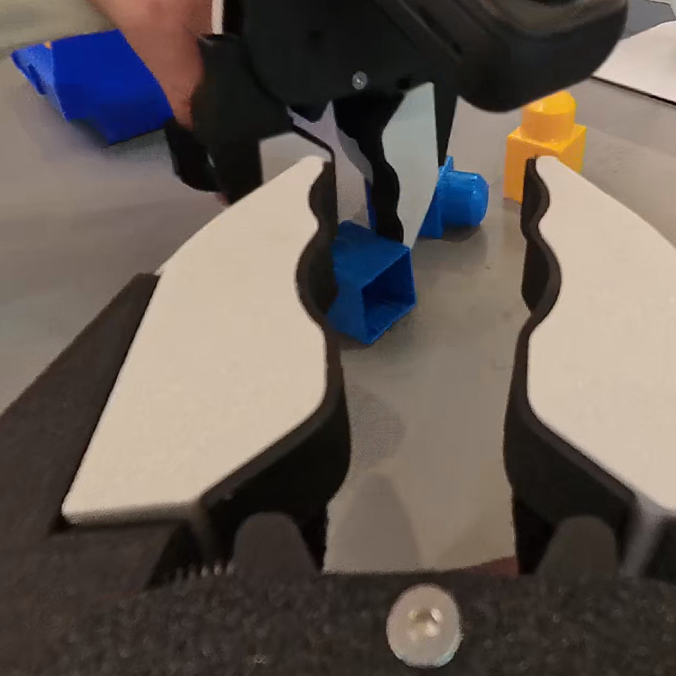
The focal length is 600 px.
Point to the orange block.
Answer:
[542,142]

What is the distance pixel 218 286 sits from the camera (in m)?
0.093

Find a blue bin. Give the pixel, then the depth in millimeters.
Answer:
(102, 80), 375 millimeters

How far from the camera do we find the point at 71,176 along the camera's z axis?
15.26 inches

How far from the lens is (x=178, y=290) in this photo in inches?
3.68

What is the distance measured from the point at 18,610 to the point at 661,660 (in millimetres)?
55

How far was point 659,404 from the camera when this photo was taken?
71mm

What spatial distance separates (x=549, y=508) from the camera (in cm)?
7.6

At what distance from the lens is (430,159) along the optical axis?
23.0 cm

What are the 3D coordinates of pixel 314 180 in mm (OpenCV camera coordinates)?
(-4, -31, 113)

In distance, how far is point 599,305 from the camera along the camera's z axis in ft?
0.272

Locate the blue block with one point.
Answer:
[371,290]

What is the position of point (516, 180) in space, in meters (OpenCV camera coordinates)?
(0.095, -0.085, 0.301)

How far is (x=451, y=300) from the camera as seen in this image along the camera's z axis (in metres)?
0.264
